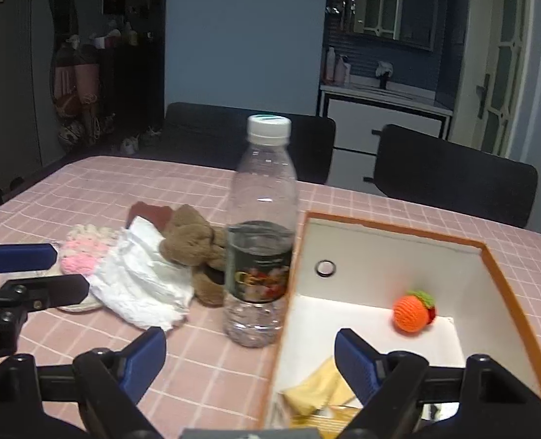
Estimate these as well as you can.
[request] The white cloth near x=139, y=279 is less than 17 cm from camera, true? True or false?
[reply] false
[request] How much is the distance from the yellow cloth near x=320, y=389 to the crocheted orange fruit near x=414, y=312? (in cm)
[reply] 14.5 cm
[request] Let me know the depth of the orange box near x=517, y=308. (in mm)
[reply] 265 mm
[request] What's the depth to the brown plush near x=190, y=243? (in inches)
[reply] 15.1 in
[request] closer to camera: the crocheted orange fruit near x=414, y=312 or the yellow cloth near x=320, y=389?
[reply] the yellow cloth
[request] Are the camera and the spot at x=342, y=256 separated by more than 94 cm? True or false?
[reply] false
